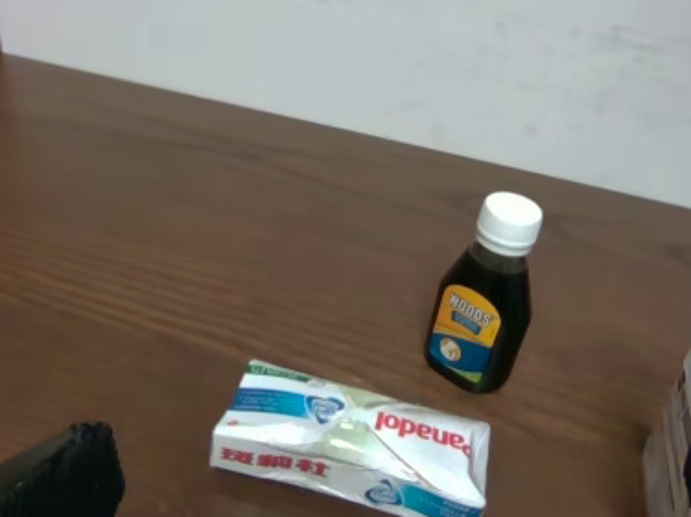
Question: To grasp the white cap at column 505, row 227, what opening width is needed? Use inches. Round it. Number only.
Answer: 1

